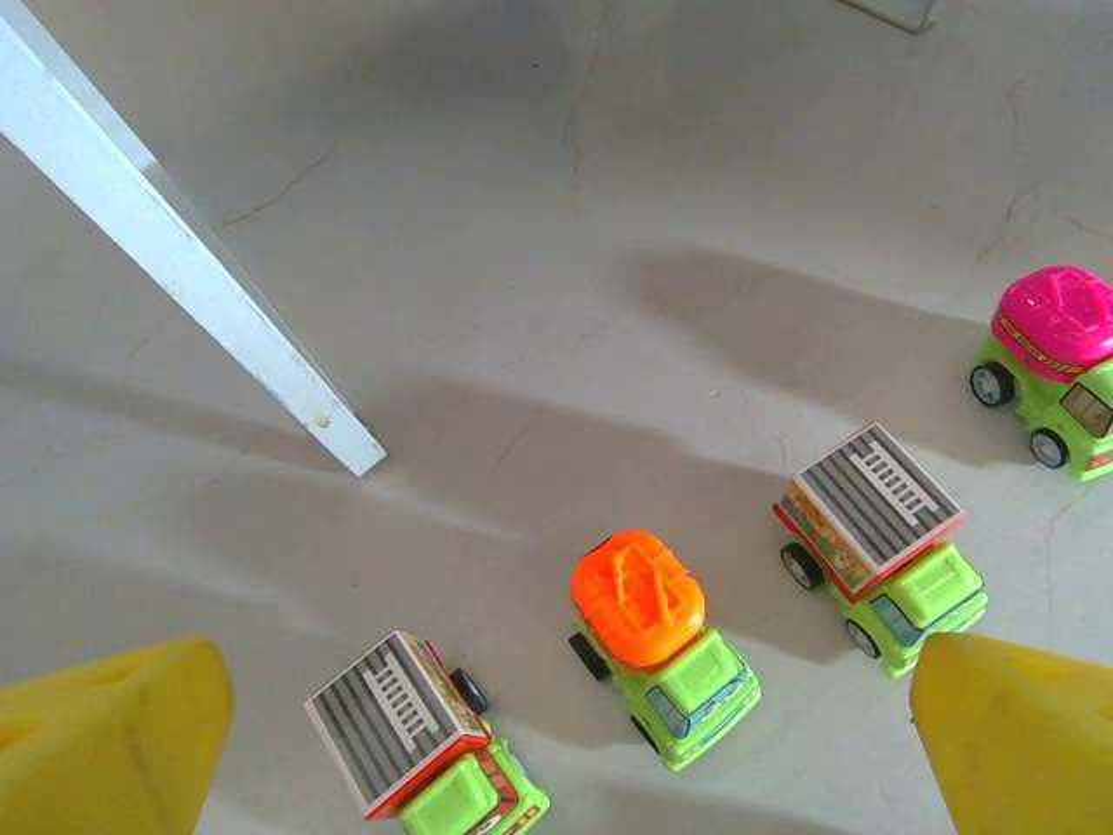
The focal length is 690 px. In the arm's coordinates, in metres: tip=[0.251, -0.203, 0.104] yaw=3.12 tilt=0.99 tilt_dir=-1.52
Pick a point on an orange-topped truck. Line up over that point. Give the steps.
Orange-topped truck: at (661, 644)
Spot straight below the gripper: (612, 738)
Offset right in the picture ≈ 0.014 m
Offset up in the picture ≈ 0.015 m
Picture right, in the arm's axes = (cos(yaw), sin(yaw)) = (cos(3.12), sin(3.12)) = (-1.000, 0.022)
Picture up, in the arm's axes = (-sin(yaw), cos(yaw)) = (-0.022, -1.000)
Move = offset right · picture right + offset up · picture up = 0.014 · (-1.000, 0.022) + 0.015 · (-0.022, -1.000) = (-0.014, -0.015) m
New position = tip + move = (0.251, -0.203) + (-0.014, -0.015) = (0.237, -0.218) m
Length of the move = √((-0.014)² + (-0.015)²) = 0.021 m
Lined up to begin with (within 0.02 m)? 0.021 ≥ 0.02, so no
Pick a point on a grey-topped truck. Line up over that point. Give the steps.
Grey-topped truck: at (426, 757)
Spot straight below the gripper: (612, 738)
Offset right in the picture ≈ -0.036 m
Offset up in the picture ≈ -0.006 m
Picture right, in the arm's axes = (cos(yaw), sin(yaw)) = (cos(3.12), sin(3.12)) = (-1.000, 0.022)
Picture up, in the arm's axes = (-sin(yaw), cos(yaw)) = (-0.022, -1.000)
Move = offset right · picture right + offset up · picture up = -0.036 · (-1.000, 0.022) + (-0.006) · (-0.022, -1.000) = (0.036, 0.005) m
New position = tip + move = (0.251, -0.203) + (0.036, 0.005) = (0.287, -0.198) m
Length of the move = √(0.036² + 0.005²) = 0.036 m
Lined up to begin with (within 0.02 m)? 0.036 ≥ 0.02, so no
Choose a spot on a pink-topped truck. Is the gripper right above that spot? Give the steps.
Pink-topped truck: at (1053, 366)
Spot straight below the gripper: (612, 738)
Offset right in the picture ≈ 0.119 m
Offset up in the picture ≈ 0.083 m
Picture right, in the arm's axes = (cos(yaw), sin(yaw)) = (cos(3.12), sin(3.12)) = (-1.000, 0.022)
Picture up, in the arm's axes = (-sin(yaw), cos(yaw)) = (-0.022, -1.000)
Move = offset right · picture right + offset up · picture up = 0.119 · (-1.000, 0.022) + 0.083 · (-0.022, -1.000) = (-0.121, -0.080) m
New position = tip + move = (0.251, -0.203) + (-0.121, -0.080) = (0.130, -0.283) m
Length of the move = √((-0.121)² + (-0.080)²) = 0.145 m
Lined up (within 0.02 m)? 0.145 ≥ 0.02, so no
